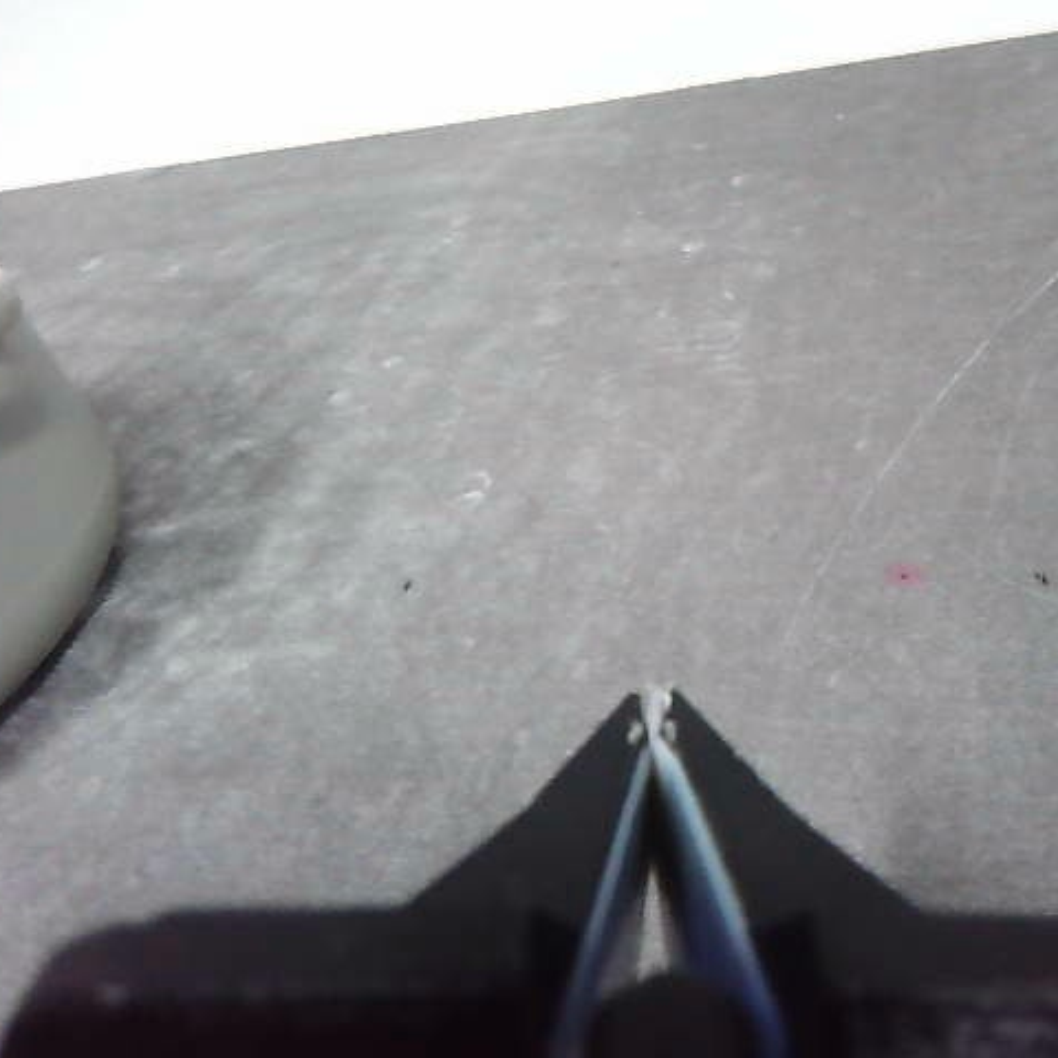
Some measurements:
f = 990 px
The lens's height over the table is 0.200 m.
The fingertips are 0.098 m off the table.
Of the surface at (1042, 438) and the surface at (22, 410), the surface at (1042, 438) is lower.
